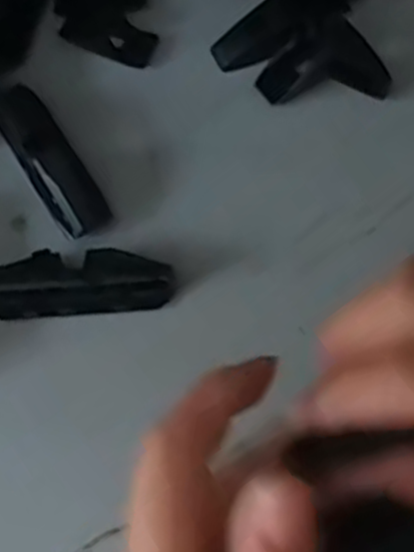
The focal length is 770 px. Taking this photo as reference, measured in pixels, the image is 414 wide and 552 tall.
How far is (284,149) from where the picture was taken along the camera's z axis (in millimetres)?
319

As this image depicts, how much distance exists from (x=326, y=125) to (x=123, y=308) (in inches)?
4.56

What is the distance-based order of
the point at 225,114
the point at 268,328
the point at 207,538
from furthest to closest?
the point at 225,114
the point at 268,328
the point at 207,538

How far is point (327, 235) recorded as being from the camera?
0.310 metres

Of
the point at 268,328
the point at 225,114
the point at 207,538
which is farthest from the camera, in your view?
the point at 225,114

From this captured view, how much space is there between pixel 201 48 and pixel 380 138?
8.8cm

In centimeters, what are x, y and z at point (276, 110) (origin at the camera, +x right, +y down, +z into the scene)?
(3.0, -7.1, 32.4)

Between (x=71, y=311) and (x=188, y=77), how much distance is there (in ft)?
0.374

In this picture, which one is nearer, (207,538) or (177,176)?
(207,538)

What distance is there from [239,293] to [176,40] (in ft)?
0.395

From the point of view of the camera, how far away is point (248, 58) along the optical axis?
330 mm

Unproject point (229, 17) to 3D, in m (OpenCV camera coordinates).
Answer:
(0.010, -0.116, 0.337)

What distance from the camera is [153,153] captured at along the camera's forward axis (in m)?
0.320

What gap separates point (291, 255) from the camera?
0.994ft

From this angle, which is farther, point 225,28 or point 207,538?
point 225,28

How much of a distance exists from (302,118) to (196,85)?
48 mm

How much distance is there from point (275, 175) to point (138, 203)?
0.057 metres

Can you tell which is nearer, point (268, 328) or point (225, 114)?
point (268, 328)

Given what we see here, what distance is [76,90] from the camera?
32.9cm

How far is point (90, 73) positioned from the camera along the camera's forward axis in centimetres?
33.3

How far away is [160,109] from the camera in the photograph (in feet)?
1.071

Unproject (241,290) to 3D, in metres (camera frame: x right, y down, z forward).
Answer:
(0.013, 0.005, 0.300)

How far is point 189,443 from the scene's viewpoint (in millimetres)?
193
